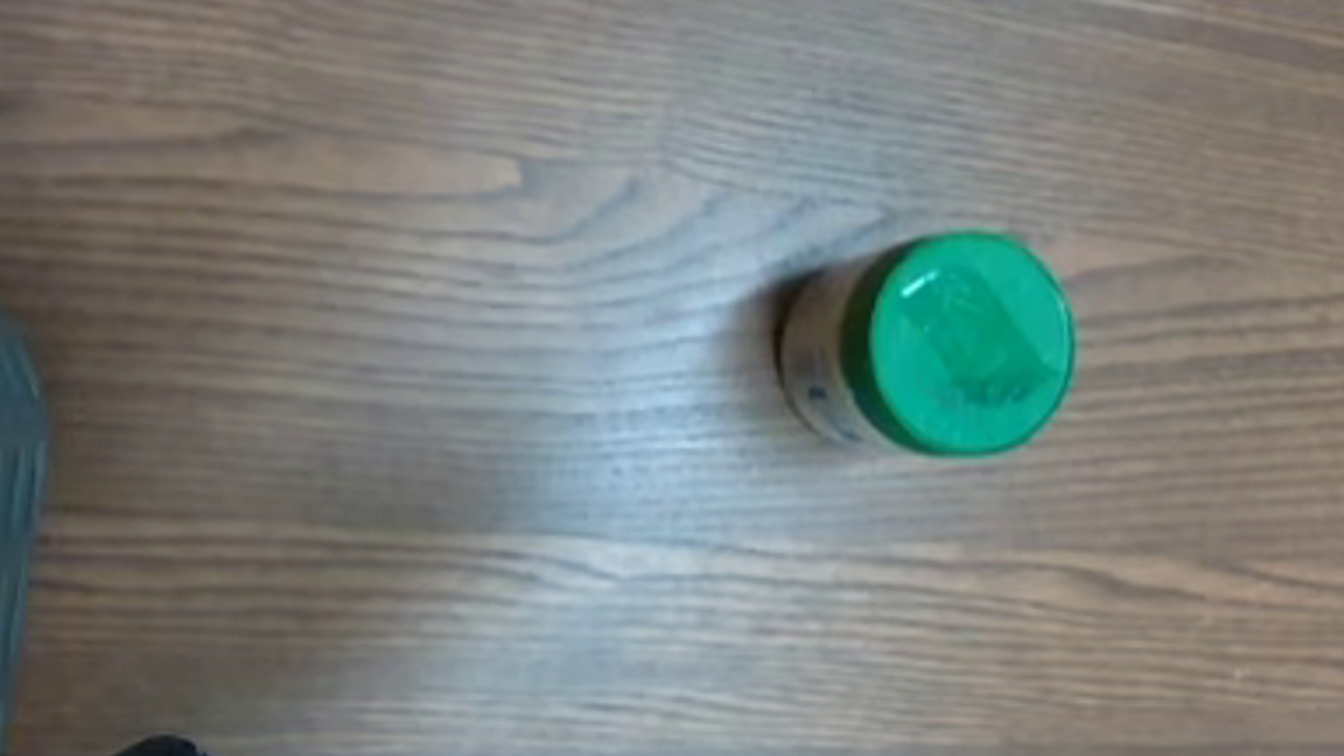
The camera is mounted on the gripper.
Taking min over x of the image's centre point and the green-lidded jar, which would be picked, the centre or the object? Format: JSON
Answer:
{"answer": "the centre"}
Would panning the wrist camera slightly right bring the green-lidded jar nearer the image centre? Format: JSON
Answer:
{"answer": "yes"}
